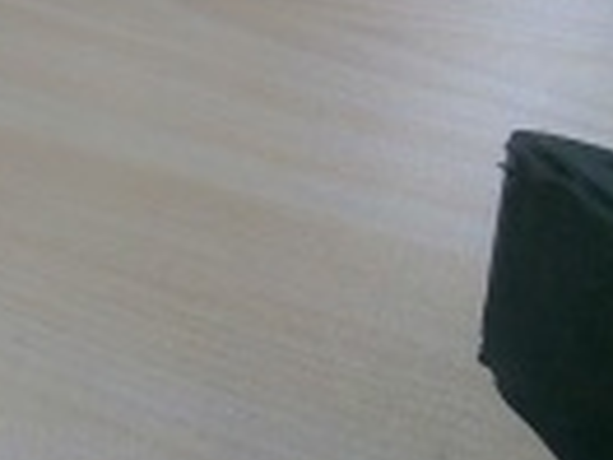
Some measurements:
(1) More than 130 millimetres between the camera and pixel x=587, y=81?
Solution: Yep.
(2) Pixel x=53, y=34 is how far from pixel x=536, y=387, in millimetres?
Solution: Roughly 176 millimetres in a straight line.
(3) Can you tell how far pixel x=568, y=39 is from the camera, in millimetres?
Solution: Depth: 252 millimetres.
